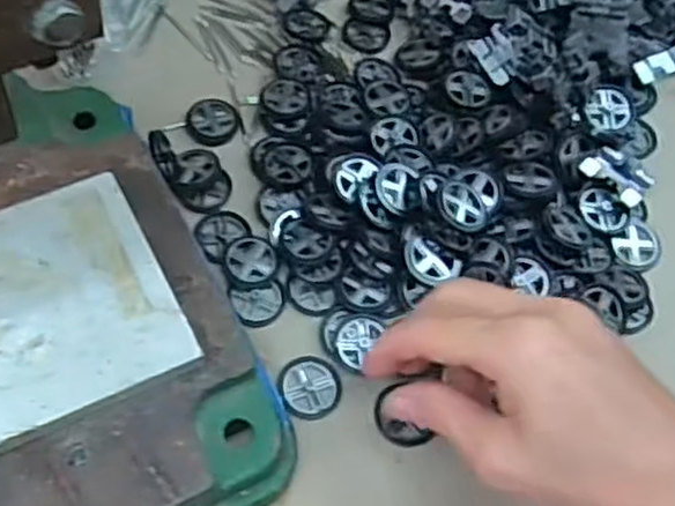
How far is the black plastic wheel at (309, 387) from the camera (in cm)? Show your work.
Endpoints: (277, 387), (342, 388)
Actual span ≈ 2.8 cm
Apparent span = √((342 - 277)² + (388 - 387)²) = 65 px
Focal length ≈ 800 px
Depth = focal length · actual span / apparent span = 800 · 2.8 / 65 = 34.5 cm
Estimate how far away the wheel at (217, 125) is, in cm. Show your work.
Endpoints: (184, 121), (242, 121)
Actual span ≈ 3.1 cm
Apparent span = 242 - 184 = 58 px
Depth = focal length · actual span / apparent span = 800 · 3.1 / 58 = 42.8 cm
